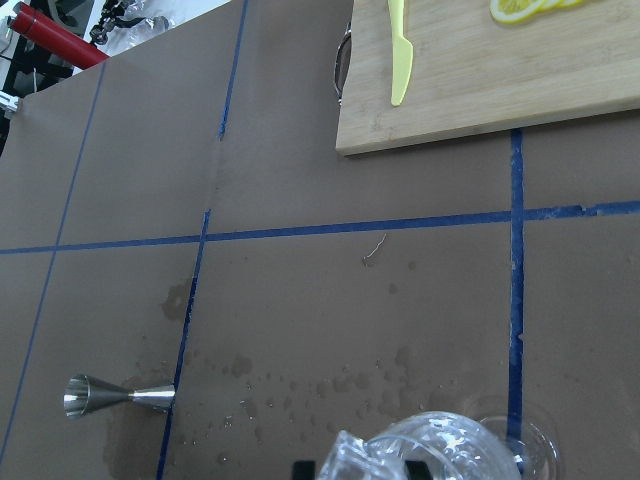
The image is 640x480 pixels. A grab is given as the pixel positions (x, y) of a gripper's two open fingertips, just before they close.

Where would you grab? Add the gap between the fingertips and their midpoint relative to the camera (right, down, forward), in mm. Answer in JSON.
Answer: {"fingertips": [[97, 427], [106, 365]], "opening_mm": 66, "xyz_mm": [-245, 177, 517]}

